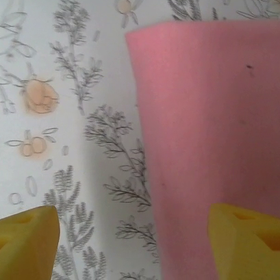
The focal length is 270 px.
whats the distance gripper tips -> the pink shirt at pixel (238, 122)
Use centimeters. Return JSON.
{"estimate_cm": 7.5}
